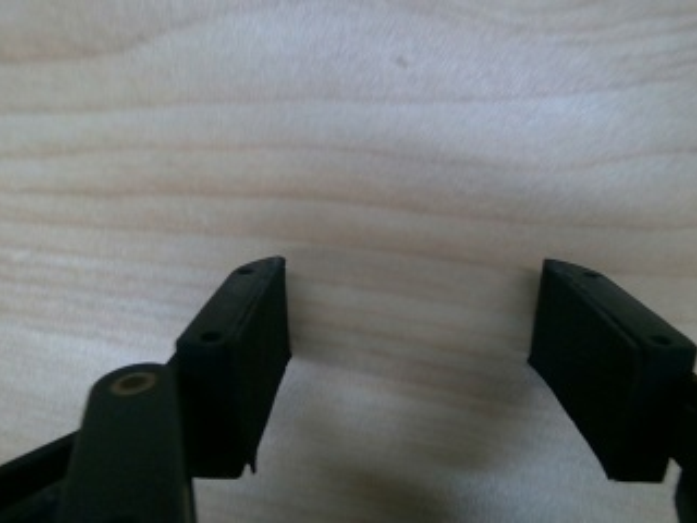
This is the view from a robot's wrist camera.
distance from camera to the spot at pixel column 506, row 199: 104 mm
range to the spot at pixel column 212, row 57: 106 mm
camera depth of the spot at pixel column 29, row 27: 108 mm
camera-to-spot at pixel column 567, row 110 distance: 103 mm
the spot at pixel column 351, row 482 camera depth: 108 mm
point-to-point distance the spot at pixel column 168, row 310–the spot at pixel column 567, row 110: 100 mm
